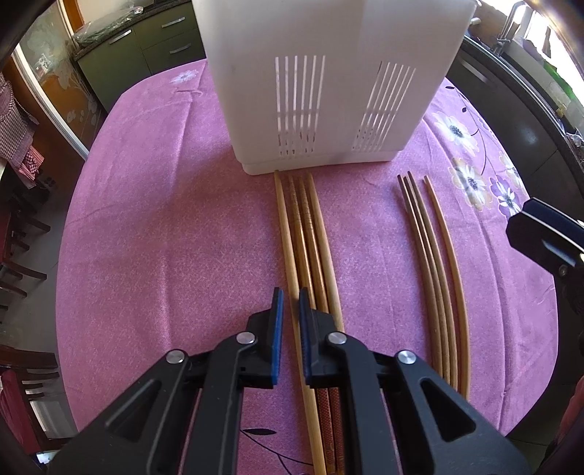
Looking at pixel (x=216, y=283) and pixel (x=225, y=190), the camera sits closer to pixel (x=216, y=283).
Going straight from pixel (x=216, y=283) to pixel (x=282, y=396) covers 8.4 centimeters.
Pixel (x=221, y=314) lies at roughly 13.2 centimeters from the camera.
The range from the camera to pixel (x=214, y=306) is 13.4 centimeters.
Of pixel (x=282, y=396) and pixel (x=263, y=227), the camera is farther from pixel (x=263, y=227).
